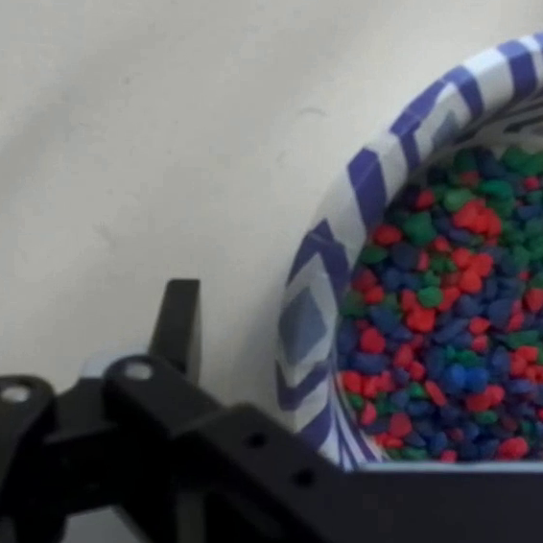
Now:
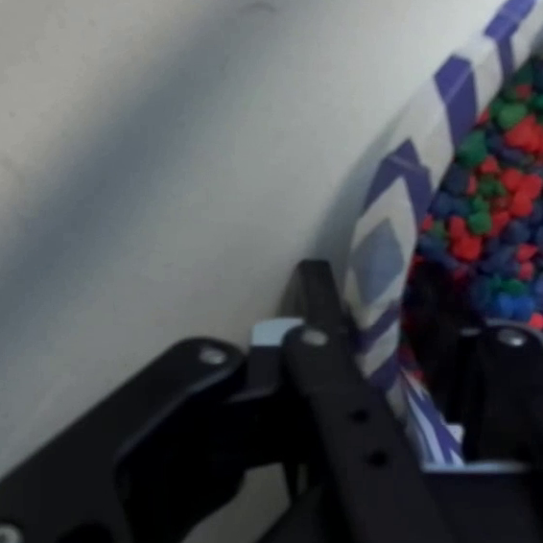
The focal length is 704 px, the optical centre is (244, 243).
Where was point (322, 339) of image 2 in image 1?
on the gripper
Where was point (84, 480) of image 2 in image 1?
on the gripper
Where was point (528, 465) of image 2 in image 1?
on the gripper
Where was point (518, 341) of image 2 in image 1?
on the gripper
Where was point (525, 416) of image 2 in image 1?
on the gripper
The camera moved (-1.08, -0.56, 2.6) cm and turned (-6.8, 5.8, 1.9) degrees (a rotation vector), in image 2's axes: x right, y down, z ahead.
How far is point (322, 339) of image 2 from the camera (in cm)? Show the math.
Same point in image 1: it moves with the camera, so can't triangulate
Depth by eye ~ 12.6 cm
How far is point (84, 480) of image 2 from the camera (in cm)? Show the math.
Same point in image 1: it moves with the camera, so can't triangulate
Depth by eye ~ 9.0 cm
